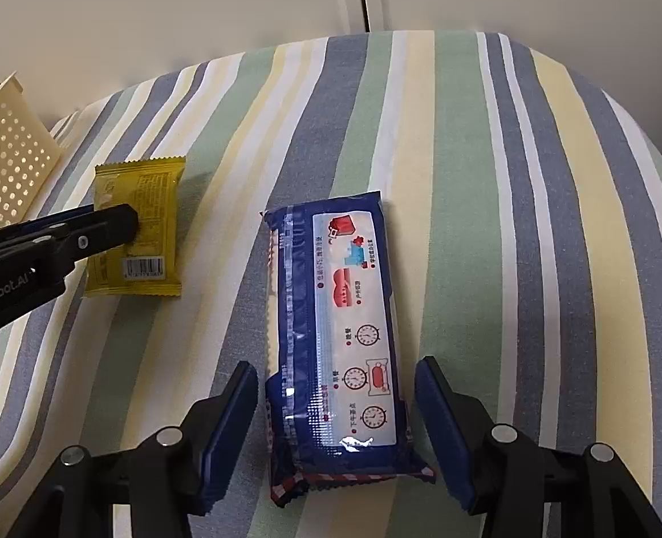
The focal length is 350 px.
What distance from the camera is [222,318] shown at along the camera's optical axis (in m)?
0.148

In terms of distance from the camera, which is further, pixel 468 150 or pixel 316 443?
pixel 468 150

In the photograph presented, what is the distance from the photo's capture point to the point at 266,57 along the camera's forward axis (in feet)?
0.799

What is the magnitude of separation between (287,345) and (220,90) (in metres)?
0.216

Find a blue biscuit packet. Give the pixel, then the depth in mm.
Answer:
(338, 301), 118 mm

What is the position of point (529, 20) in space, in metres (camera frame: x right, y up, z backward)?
(0.154, 0.196, -0.191)

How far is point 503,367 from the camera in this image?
11.8cm

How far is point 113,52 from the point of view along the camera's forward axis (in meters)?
0.246

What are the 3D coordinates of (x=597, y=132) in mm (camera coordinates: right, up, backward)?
(169, 88, -164)

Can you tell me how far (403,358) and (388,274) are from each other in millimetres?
33

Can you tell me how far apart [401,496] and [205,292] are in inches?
4.73

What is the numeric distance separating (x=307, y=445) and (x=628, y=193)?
204 millimetres

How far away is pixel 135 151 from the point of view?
22.5 cm

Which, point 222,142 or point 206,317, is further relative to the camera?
point 222,142

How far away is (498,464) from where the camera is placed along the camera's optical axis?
0.215 feet

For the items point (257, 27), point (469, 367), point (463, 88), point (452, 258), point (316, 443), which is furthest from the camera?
point (257, 27)

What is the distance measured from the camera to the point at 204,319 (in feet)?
0.490

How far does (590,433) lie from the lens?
97 millimetres
